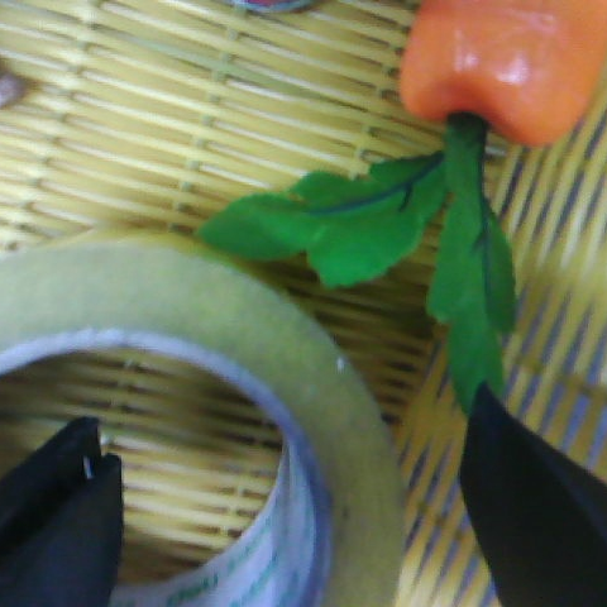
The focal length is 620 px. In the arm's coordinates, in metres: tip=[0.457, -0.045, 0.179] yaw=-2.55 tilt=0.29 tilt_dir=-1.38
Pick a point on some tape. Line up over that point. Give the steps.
Tape: at (323, 544)
Where the gripper would land: (291, 459)
Offset right in the picture: about 0.005 m
Offset up in the picture: about -0.017 m
Picture right, in the arm's axes = (cos(yaw), sin(yaw)) = (cos(-2.55), sin(-2.55)) = (-0.830, -0.558)
Picture up, in the arm's axes = (-sin(yaw), cos(yaw)) = (0.558, -0.830)
Move = offset right * picture right + offset up * picture up = 0.005 * (-0.830, -0.558) + (-0.017) * (0.558, -0.830) = (-0.014, 0.011) m
Goal = tip + move = (0.457, -0.045) + (-0.014, 0.011) = (0.443, -0.034) m
Distance to move = sqrt((-0.014)^2 + 0.011^2) = 0.018 m
Already lined up (within 0.02 m)? 0.018 < 0.02, so yes
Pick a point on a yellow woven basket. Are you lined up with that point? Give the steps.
Yellow woven basket: at (166, 108)
Where the gripper would land: (291, 459)
Offset right in the picture: about -0.024 m
Offset up in the picture: about 0.074 m
Picture right, in the arm's axes = (cos(yaw), sin(yaw)) = (cos(-2.55), sin(-2.55)) = (-0.830, -0.558)
Picture up, in the arm's axes = (-sin(yaw), cos(yaw)) = (0.558, -0.830)
Move = offset right * picture right + offset up * picture up = -0.024 * (-0.830, -0.558) + 0.074 * (0.558, -0.830) = (0.061, -0.048) m
Goal = tip + move = (0.457, -0.045) + (0.061, -0.048) = (0.518, -0.093) m
Distance to move = sqrt(0.061^2 + (-0.048)^2) = 0.078 m
Lined up (within 0.02 m)? 0.078 >= 0.02, so no
